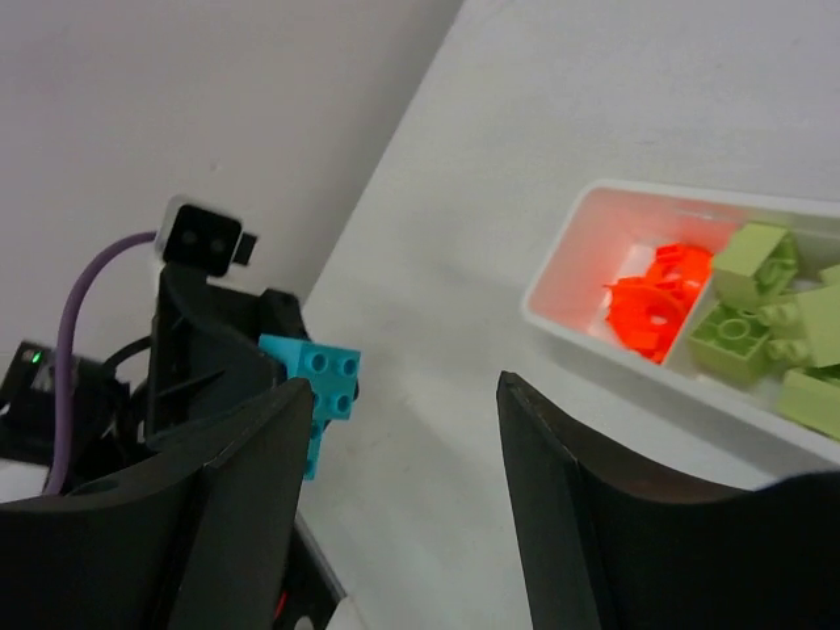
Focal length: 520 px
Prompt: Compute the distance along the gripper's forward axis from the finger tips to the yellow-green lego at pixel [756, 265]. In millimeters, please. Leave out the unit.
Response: 86

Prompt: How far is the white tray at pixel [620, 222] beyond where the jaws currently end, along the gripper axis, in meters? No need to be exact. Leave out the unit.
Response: 0.18

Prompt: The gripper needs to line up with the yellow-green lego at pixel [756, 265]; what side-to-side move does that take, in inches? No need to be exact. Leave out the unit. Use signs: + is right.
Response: +6

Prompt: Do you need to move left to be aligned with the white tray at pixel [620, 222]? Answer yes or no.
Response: No.

